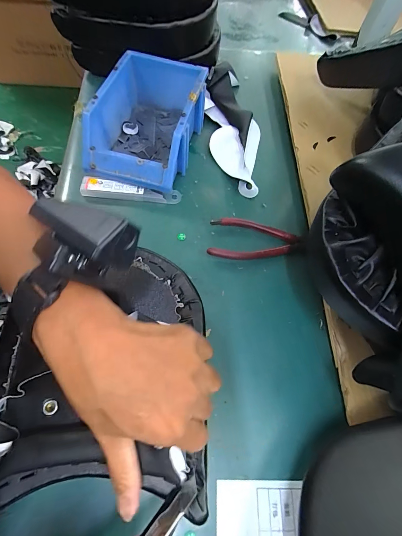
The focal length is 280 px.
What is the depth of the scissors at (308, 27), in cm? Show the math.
Edges: (281, 12), (335, 43)
Actual size parallel to the image plane ≈ 13.4 cm
Size in the image = √((335 - 281)² + (43 - 12)²) = 62 px
Depth = focal length × actual size / size in the image = 280 × 13.4 / 62 = 60.5 cm
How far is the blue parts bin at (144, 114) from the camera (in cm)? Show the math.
Edges: (158, 57), (126, 183)
Actual size parallel to the image plane ≈ 17.8 cm
Size in the image = √((158 - 126)² + (183 - 57)²) = 130 px
Depth = focal length × actual size / size in the image = 280 × 17.8 / 130 = 38.3 cm
